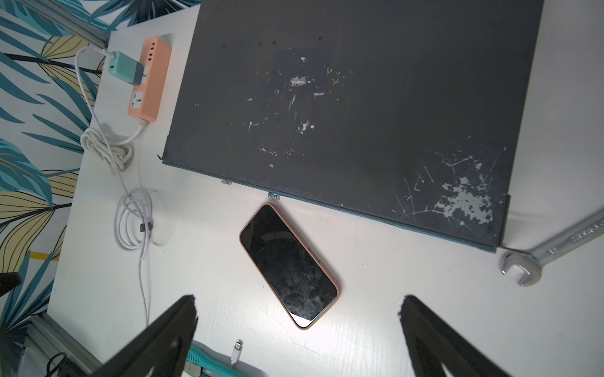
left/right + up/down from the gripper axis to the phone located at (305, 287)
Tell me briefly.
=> Shift 0.9 centimetres to the right and 13.8 centimetres down.
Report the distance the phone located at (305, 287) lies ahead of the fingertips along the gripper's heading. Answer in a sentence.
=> Moving straight along its axis, the tool tip reaches the level of the phone located at (305, 287) after 12.3 centimetres.
